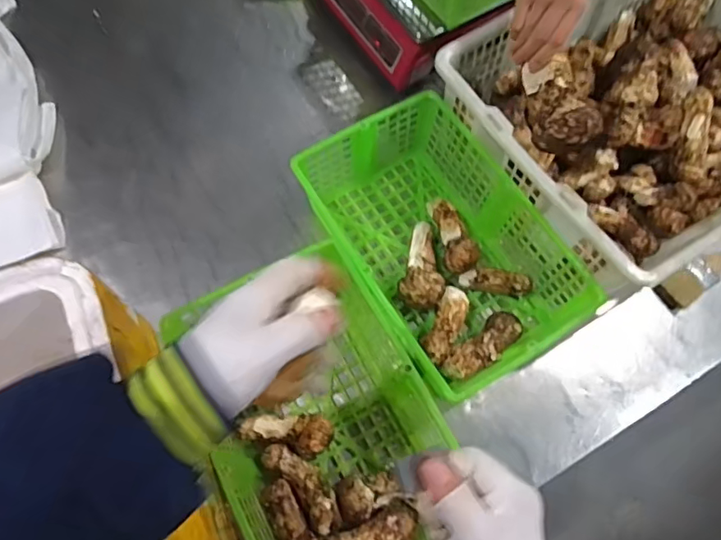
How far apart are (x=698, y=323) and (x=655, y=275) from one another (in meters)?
0.20

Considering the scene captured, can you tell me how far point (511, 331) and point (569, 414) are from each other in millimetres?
126

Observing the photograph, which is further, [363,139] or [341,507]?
[363,139]

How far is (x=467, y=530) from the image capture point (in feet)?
1.04

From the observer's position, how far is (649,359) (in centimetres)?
65.2

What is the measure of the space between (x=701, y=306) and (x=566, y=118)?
1.038 feet

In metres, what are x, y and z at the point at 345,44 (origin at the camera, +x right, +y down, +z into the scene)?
(-0.026, -0.386, 0.900)

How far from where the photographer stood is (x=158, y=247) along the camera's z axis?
27.49 inches

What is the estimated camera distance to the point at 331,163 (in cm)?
68.1

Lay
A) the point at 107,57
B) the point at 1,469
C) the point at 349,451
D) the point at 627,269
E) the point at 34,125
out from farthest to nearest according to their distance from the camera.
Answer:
1. the point at 107,57
2. the point at 34,125
3. the point at 349,451
4. the point at 627,269
5. the point at 1,469

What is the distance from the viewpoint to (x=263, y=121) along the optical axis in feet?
2.57

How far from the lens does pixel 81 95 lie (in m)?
0.85

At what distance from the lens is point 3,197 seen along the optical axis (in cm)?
69.9

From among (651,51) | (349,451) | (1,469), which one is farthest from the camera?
(651,51)

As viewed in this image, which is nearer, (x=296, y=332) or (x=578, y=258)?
(x=296, y=332)

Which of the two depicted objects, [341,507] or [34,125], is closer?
[341,507]

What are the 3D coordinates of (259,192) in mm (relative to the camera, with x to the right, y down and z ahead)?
(-142, -109, 737)

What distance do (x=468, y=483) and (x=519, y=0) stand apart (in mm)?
491

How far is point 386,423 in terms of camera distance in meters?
0.61

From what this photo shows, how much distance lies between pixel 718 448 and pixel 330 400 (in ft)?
3.97

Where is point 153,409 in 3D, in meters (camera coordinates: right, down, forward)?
(-0.106, 0.071, 0.269)

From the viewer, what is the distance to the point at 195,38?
85.8cm

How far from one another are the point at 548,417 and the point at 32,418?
21.38 inches
